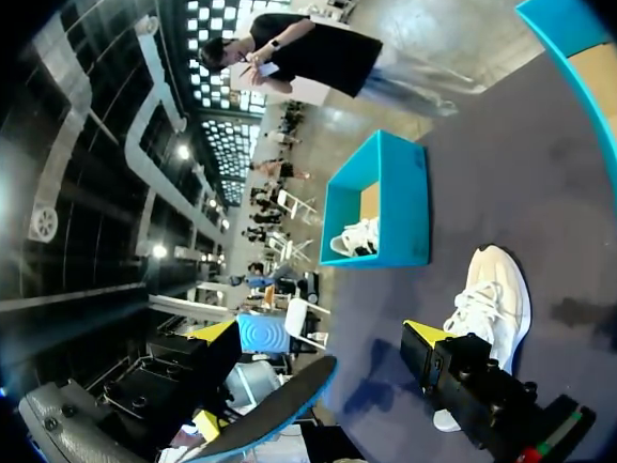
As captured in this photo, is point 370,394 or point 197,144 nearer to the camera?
point 370,394

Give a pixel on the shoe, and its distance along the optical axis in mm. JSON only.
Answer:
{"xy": [489, 302], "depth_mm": 210}

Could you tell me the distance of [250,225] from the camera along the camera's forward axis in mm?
6912

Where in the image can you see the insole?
(270, 409)

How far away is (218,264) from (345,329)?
6.974 meters

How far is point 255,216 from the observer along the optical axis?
261.73 inches

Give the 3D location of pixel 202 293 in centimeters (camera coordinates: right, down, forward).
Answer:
(-334.6, 189.6, 632.2)

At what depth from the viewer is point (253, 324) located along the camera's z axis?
120.57 inches

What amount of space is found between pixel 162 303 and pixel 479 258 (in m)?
7.156

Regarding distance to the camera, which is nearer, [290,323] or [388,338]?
[388,338]

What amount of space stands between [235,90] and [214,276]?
582.8cm

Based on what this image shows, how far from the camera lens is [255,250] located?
677.5 cm

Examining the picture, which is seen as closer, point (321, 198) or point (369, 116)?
point (369, 116)

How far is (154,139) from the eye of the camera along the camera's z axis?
4.773 m

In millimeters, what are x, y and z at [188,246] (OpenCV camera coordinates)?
(-4046, 458, 6823)

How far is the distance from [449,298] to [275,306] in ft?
13.328

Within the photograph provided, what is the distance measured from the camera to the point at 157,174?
5.247 meters

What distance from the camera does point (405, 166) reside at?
0.465 meters

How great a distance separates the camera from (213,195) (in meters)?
7.238
